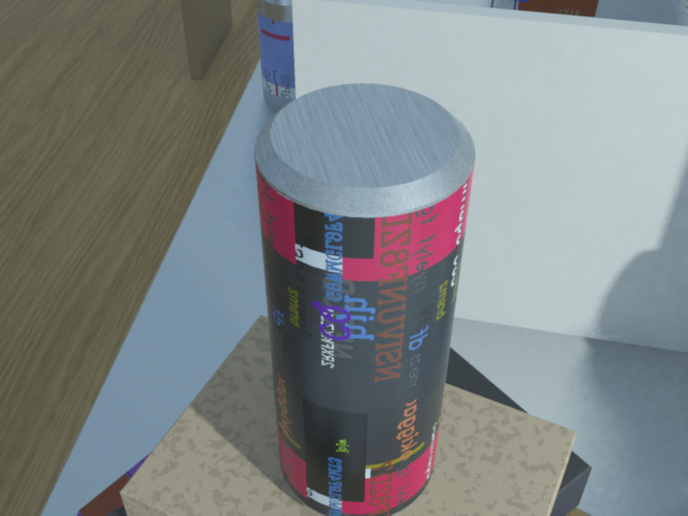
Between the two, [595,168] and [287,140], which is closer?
[287,140]

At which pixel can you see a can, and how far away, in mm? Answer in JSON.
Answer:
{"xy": [361, 288], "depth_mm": 192}

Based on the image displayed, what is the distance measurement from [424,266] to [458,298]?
36.7 cm

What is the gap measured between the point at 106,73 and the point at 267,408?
238.3 centimetres

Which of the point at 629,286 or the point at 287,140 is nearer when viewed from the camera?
the point at 287,140

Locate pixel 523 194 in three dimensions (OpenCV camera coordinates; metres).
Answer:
(0.107, -0.038, 0.488)

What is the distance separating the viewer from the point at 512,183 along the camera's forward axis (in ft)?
1.59

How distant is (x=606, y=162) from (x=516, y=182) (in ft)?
0.17

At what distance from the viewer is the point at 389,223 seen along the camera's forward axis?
0.18 meters

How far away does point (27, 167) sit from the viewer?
212.8 centimetres

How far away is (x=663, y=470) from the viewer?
475 mm

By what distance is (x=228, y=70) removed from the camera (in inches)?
98.84

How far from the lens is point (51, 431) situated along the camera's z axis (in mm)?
1507

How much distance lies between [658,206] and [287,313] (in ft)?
1.09

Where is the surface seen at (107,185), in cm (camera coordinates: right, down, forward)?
(-59.8, -18.4, 207.2)

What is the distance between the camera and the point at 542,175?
0.48 m

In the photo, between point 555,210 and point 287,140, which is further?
point 555,210

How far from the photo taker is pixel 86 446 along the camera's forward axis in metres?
0.49
